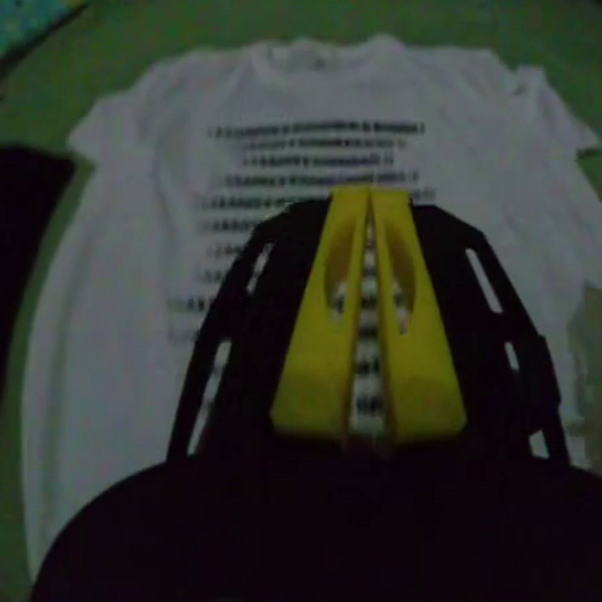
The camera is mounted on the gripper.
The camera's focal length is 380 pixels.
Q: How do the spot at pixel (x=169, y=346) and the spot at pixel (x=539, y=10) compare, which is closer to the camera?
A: spot at pixel (x=169, y=346)
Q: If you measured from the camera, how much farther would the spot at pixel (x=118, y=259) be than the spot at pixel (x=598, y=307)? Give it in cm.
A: 10.1
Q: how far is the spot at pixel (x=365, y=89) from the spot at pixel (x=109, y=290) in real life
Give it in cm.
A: 47.0
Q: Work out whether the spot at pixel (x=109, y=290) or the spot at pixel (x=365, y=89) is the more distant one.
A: spot at pixel (x=365, y=89)
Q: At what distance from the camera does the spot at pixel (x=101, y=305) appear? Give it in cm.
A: 39.3
